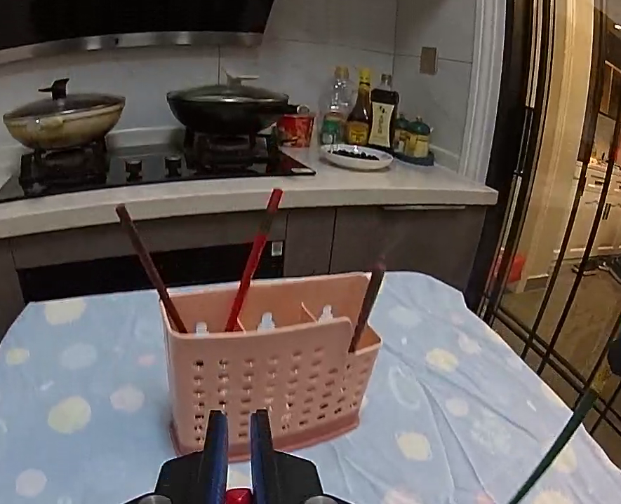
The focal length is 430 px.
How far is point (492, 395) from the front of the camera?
1.570 ft

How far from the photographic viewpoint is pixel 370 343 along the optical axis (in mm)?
389

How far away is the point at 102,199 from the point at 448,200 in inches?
33.18

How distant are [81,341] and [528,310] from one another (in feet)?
4.125

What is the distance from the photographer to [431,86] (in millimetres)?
1368

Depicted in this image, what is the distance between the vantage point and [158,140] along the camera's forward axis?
1274 mm

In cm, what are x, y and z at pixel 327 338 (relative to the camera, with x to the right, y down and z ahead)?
(1.4, 6.6, 32.9)

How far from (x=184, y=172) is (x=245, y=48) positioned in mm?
594

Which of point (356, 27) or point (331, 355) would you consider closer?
point (331, 355)

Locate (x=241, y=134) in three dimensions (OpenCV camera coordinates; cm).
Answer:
(-17.2, -31.3, 110.0)

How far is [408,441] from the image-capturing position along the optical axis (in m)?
0.399

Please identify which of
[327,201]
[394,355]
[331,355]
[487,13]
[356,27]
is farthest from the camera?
[356,27]

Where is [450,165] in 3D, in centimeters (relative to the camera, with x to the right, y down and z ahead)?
(45.5, -28.4, 133.5)

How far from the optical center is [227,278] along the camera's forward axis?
3.149 ft

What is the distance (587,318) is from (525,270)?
0.952 meters

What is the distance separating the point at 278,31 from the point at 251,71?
0.171 meters

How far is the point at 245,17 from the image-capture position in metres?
1.170

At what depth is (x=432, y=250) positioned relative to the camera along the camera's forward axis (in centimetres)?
118.2

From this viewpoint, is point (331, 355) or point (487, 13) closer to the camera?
point (331, 355)

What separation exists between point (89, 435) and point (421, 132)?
1.263m

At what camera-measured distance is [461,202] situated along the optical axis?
1.134 metres

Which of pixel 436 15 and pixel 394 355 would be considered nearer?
pixel 394 355

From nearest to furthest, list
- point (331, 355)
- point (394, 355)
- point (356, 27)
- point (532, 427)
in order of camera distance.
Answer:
point (331, 355) < point (532, 427) < point (394, 355) < point (356, 27)
